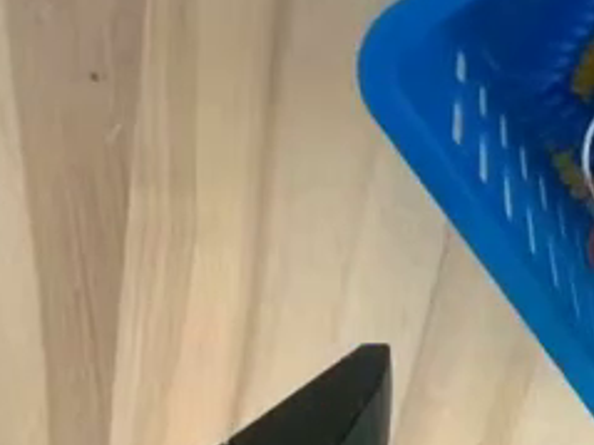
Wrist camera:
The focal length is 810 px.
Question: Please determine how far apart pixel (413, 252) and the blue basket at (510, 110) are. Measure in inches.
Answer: 1.5 in

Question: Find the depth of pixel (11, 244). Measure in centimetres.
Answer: 17.4 cm

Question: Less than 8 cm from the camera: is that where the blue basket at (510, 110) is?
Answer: No

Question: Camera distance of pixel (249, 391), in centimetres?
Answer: 18.5 cm

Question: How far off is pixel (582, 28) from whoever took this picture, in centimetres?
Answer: 12.9 cm

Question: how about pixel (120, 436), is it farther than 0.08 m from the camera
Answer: Yes

